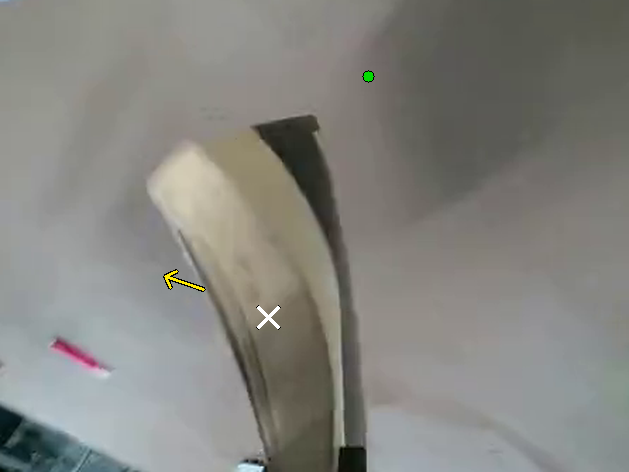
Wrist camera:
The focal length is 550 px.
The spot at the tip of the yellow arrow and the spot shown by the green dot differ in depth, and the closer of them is the spot shown by the green dot.
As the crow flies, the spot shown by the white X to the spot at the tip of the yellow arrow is 67.6 cm.
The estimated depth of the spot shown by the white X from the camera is 12.5 cm.
